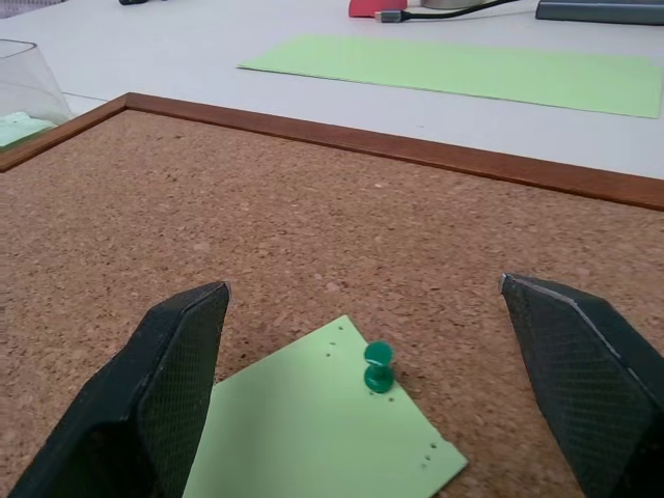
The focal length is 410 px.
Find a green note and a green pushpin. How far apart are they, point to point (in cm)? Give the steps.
Green note: at (312, 425), depth ≈ 9.6 cm
Green pushpin: at (379, 365), depth ≈ 9.7 cm
Gap in the image plane ≈ 2.1 cm
Depth gap = 9.7 - 9.6 = 0.1 cm
Total distance = √(gap in the image plane² + depth gap²) = √(2.1² + 0.1²) = 2.1 cm
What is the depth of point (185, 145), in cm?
21.3
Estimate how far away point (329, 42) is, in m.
0.361
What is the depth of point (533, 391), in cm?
9.6
